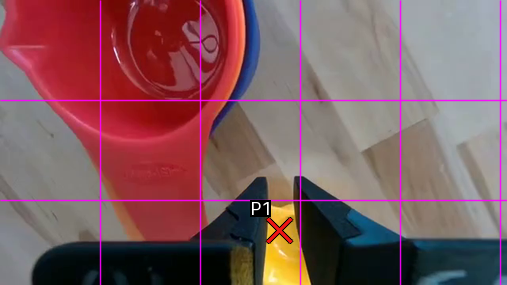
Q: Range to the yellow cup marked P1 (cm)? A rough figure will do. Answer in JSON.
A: {"answer_cm": 15}
